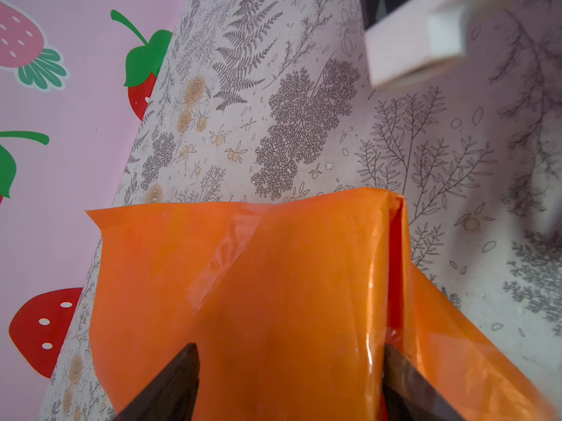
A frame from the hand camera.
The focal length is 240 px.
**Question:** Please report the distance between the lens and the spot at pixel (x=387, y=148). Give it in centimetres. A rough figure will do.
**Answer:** 16 centimetres

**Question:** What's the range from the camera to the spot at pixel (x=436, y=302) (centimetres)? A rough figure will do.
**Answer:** 13 centimetres

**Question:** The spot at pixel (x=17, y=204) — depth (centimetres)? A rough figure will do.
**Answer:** 32 centimetres

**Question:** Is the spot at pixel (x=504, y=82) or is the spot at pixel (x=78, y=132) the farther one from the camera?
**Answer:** the spot at pixel (x=78, y=132)

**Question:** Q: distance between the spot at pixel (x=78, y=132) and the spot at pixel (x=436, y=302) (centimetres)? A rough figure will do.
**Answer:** 46 centimetres

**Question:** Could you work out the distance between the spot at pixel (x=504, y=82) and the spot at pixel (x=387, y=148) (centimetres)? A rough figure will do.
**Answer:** 7 centimetres

